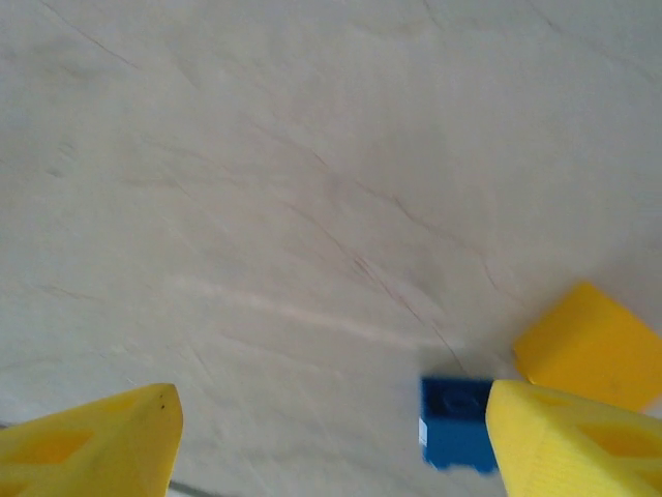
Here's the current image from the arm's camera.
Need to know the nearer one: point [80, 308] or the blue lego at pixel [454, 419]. blue lego at pixel [454, 419]
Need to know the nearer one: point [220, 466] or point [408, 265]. point [408, 265]
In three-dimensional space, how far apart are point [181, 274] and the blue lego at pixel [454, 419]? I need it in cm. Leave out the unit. 13
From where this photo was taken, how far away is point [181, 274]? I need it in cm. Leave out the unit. 19
